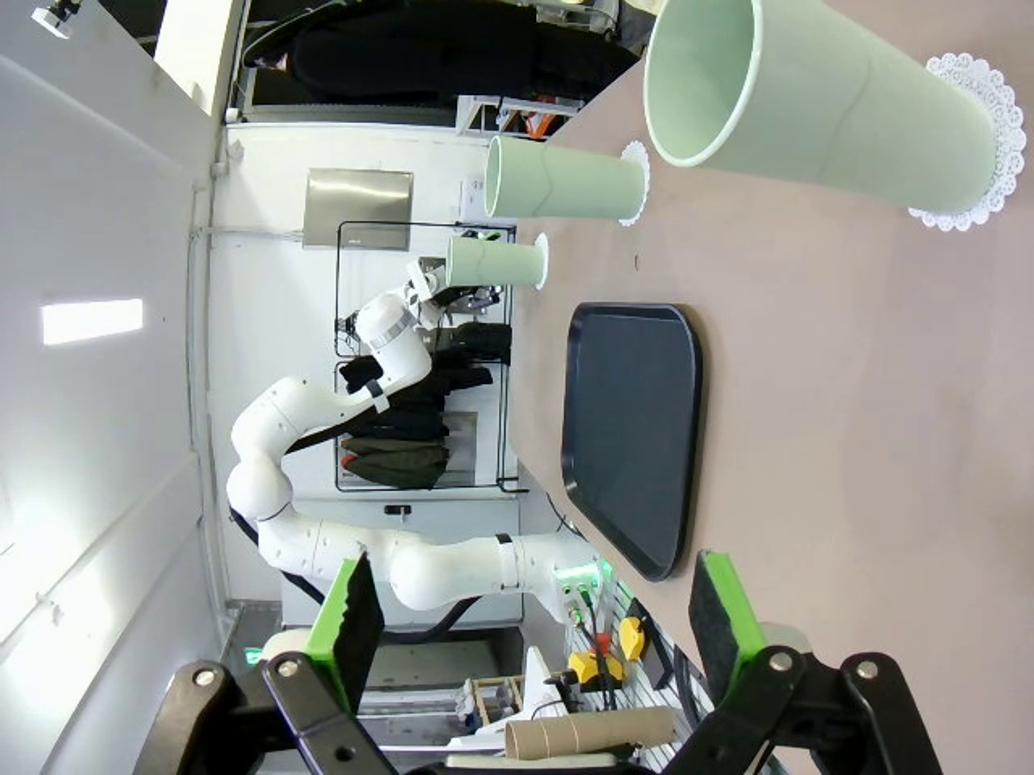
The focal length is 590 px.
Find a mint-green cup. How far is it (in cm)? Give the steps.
Location: (475, 262)
Edge pixels: (496, 241), (496, 284)
Span in pixels = 284 - 241 = 43 px
True span ≈ 7.2 cm
Distance = focal length · true span / span in pixels = 590 · 7.2 / 43 = 98.8 cm
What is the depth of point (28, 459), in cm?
168.6
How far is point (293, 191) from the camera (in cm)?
388.1
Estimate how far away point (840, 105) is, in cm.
16.3
